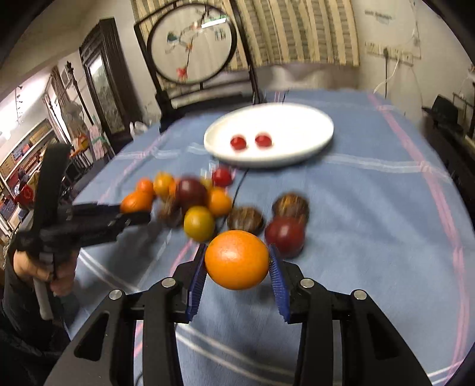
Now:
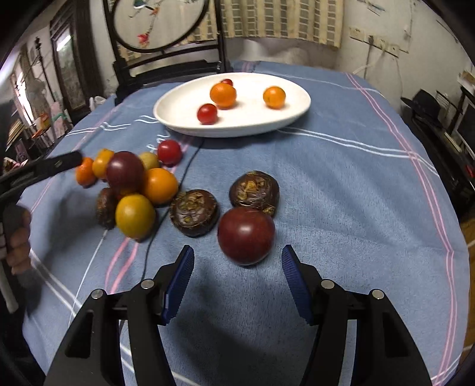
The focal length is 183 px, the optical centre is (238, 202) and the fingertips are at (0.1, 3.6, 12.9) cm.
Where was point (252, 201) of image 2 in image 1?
[289, 212]
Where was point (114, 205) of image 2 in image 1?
[182, 214]
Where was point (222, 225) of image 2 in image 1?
[268, 228]
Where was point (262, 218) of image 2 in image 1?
[296, 225]
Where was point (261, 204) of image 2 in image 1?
[295, 214]
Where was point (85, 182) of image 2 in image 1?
[146, 199]
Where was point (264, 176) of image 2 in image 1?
[298, 194]
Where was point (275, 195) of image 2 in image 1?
[306, 208]
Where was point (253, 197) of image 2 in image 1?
[290, 209]
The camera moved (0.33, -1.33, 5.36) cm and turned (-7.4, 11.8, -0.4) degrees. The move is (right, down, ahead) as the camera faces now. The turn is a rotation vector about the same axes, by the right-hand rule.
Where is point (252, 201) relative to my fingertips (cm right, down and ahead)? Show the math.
In image 1: (289, 212)
Lens distortion: small
Without the rotation = (289, 212) rotated by (7.4, -11.8, 0.4) degrees = (250, 189)
Disparity in y = 189 - 201 = -12 px
Pixels from centre = 189 - 202 = -13 px
Depth = (focal length × move down - pixels from centre × move ahead) / disparity = (183 × (-1.33) - (-13) × 5.36) / (-12) = (-243.39 - (-69.68)) / (-12) = -173.71 / (-12) = 14.5 cm
Right of the camera = (x - centre x) × depth / focal length = (252 - 238) × 14.5 / 183 = 1.1 cm
Down from the camera = (y - centre y) × depth / focal length = (201 - 202) × 14.5 / 183 = -0.1 cm
Offset = (right, down, depth) - fingertips = (1.1, -0.1, 14.5) - (0.1, 3.6, 12.9) = (1.0, -3.7, 1.6) cm
Is that point where the fingertips would close? no
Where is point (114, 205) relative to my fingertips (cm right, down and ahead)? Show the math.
In image 1: (182, 214)
Lens distortion: too large to triangulate
Depth ≈ 15.2 cm
Right of the camera ≈ -12.3 cm
Down from the camera ≈ 0.3 cm
Offset = (right, down, depth) - fingertips = (-12.3, 0.3, 15.2) - (0.1, 3.6, 12.9) = (-12.4, -3.3, 2.3) cm
Is that point where the fingertips would close? no
